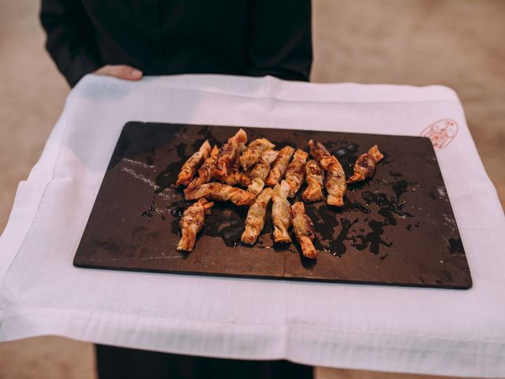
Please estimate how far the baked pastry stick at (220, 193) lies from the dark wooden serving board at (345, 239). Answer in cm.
14.1
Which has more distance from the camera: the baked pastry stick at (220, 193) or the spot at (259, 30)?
spot at (259, 30)
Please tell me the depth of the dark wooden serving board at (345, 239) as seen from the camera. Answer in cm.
70.7
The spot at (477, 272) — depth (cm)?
69.4
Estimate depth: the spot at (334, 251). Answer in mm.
698
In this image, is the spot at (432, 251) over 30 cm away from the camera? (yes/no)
yes
